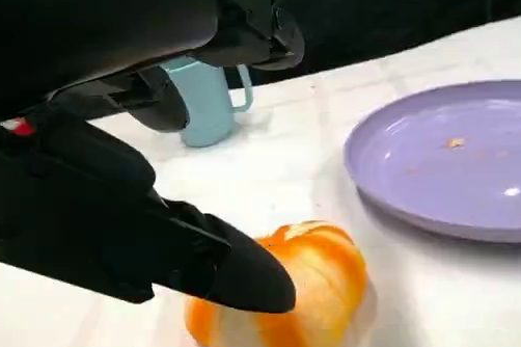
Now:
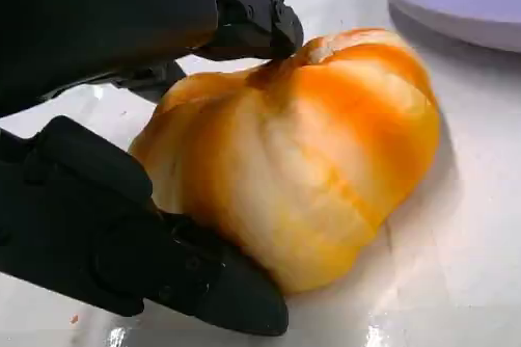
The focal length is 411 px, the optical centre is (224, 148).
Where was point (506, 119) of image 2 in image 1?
[413, 263]
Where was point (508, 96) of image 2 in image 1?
[415, 249]
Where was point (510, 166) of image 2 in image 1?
[413, 288]
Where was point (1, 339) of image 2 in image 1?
out of view
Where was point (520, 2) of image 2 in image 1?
[424, 195]
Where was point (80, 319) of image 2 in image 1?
out of view
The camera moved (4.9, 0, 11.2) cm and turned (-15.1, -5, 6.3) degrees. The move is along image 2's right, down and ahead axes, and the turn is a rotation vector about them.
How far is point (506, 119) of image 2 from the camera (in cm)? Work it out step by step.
Match in image 1: (413, 263)
Lens distortion: too large to triangulate
Depth by eye: about 12.8 cm
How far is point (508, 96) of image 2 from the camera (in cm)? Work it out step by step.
Match in image 1: (415, 249)
Lens distortion: small
Corrected for the turn = (415, 249) rotated by (15.1, 5, -6.3) degrees = (460, 117)
Shift in x = 460 - 508 = -48 px
Pixels from centre = 460 - 224 = 236 px
Depth = (focal length * move right - pixels from centre * move ahead) / shift = (411 * 4.9 - 236 * 11.2) / (-48) = (2013.9 - 2643.2) / (-48) = -629.3 / (-48) = 13.1 cm
